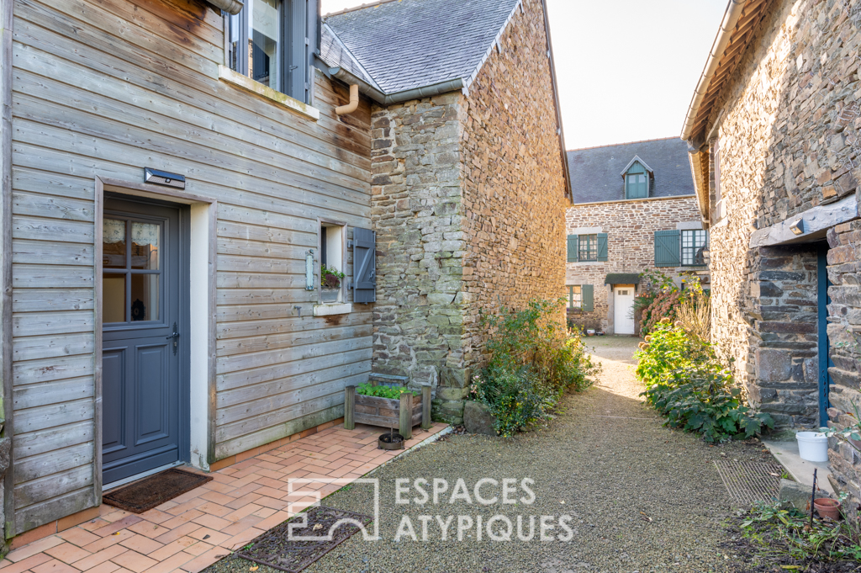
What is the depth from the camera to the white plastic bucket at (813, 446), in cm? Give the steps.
Edge pixels: (798, 446), (827, 446)
True size parallel to the image plane ≈ 27.0 cm
Size in the image = 827 - 798 = 29 px
Focal length ≈ 490 px
Depth = focal length · true size / size in the image = 490 · 27.0 / 29 = 456.2 cm
